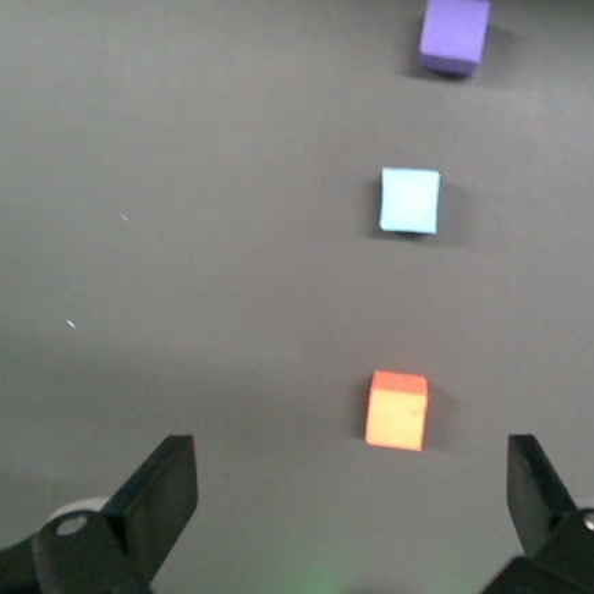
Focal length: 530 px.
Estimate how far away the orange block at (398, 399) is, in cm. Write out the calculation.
True size ~ 8.1 cm
Edges: (393, 447), (401, 374)
Size in pixels = sqrt((401 - 393)**2 + (447 - 374)**2) = 73 px
Distance from the camera = focal length * true size / size in pixels = 530 * 8.1 / 73 = 58.8 cm
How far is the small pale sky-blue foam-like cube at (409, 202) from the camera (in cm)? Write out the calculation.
True size ~ 6.5 cm
Edges: (408, 231), (411, 168)
Size in pixels = sqrt((411 - 408)**2 + (231 - 168)**2) = 63 px
Distance from the camera = focal length * true size / size in pixels = 530 * 6.5 / 63 = 54.7 cm
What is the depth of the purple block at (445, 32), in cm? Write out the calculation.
True size ~ 6.4 cm
Edges: (422, 29), (484, 39)
Size in pixels = sqrt((484 - 422)**2 + (39 - 29)**2) = 63 px
Distance from the camera = focal length * true size / size in pixels = 530 * 6.4 / 63 = 53.8 cm
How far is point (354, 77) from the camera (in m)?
0.60
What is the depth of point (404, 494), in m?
0.65
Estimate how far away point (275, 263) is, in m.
0.63
